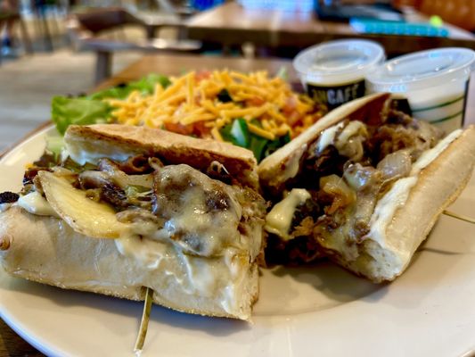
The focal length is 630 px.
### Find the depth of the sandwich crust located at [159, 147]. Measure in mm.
295 millimetres.

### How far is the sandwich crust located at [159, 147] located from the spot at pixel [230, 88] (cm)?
Approximately 12.9 centimetres.

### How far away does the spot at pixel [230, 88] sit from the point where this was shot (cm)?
Looks like 41.2 centimetres.

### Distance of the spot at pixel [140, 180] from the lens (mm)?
Somewhere near 286 millimetres.

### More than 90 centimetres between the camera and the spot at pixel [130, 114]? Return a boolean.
False

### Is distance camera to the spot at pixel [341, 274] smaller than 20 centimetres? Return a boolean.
False

